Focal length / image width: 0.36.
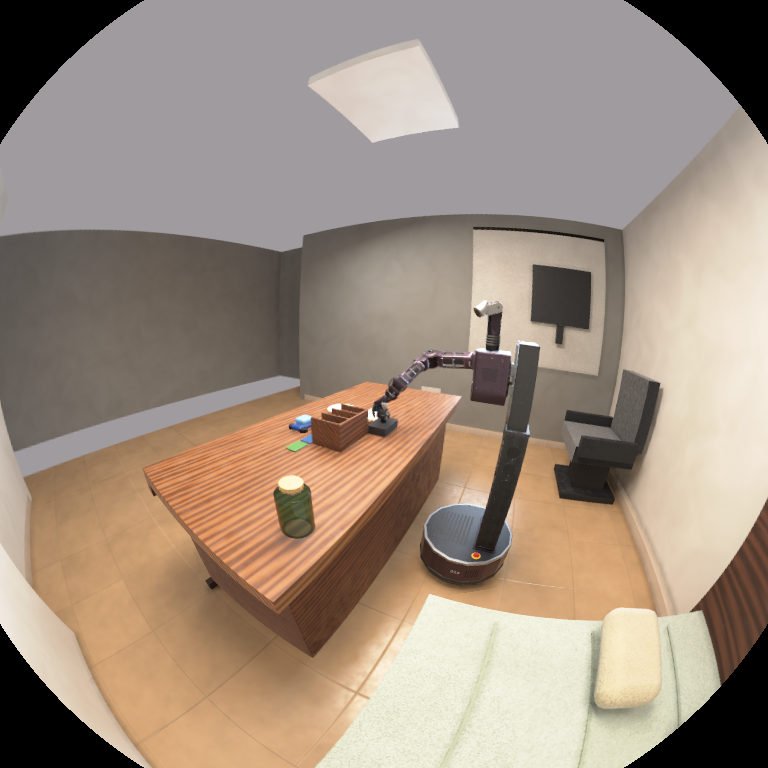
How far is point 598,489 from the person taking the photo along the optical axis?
1.791 meters

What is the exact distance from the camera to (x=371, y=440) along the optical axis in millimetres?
1265

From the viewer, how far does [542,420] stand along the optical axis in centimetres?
284.4

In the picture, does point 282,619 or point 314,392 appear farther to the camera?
point 314,392

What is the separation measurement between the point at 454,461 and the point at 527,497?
84.6 centimetres

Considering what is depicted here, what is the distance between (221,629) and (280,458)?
969 mm

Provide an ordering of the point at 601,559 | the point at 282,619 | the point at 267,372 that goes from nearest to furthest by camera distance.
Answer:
1. the point at 282,619
2. the point at 601,559
3. the point at 267,372

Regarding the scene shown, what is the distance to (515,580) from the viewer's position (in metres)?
1.154

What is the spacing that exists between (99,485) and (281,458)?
2.313m

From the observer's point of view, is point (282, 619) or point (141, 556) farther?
point (141, 556)

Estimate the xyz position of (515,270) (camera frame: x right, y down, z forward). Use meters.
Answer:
(1.480, -1.277, 2.646)

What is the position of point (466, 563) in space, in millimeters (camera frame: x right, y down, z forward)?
(403, 877, 1092)

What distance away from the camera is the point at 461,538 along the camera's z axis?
1.269 metres

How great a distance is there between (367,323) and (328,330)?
67.5 cm

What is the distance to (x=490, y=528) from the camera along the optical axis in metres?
1.134

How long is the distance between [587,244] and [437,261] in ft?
6.065

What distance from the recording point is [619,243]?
1987mm

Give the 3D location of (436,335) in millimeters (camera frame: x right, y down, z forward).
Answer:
(639, -590, 3246)

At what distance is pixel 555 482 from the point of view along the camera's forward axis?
2.115 metres

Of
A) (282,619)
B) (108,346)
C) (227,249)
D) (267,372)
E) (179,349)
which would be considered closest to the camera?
(282,619)

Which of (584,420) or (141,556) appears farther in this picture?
(584,420)

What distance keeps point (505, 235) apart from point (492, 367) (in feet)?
8.008

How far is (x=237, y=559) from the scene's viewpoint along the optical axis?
511mm
